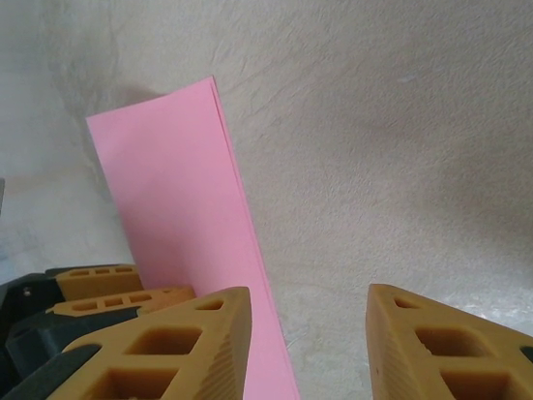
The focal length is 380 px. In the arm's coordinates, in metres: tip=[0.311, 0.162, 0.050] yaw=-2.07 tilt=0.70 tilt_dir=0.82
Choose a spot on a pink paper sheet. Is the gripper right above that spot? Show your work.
Pink paper sheet: pixel (164, 148)
Going straight down, the gripper lands at: (389, 242)
Gap right in the picture ≈ -0.130 m
Gap up in the picture ≈ 0.010 m
Picture right, in the arm's axes = (cos(yaw), sin(yaw)) = (cos(-2.07), sin(-2.07)) = (-0.479, -0.878)
Picture up, in the arm's axes = (-sin(yaw), cos(yaw)) = (0.878, -0.479)
Move = gap right · picture right + gap up · picture up = -0.130 · (-0.479, -0.878) + 0.010 · (0.878, -0.479) = (0.071, 0.109) m
Goal = tip + move = (0.311, 0.162) + (0.071, 0.109) = (0.382, 0.271) m
Length of the move = √(0.071² + 0.109²) = 0.130 m
Lined up (within 0.02 m)? 0.130 ≥ 0.02, so no
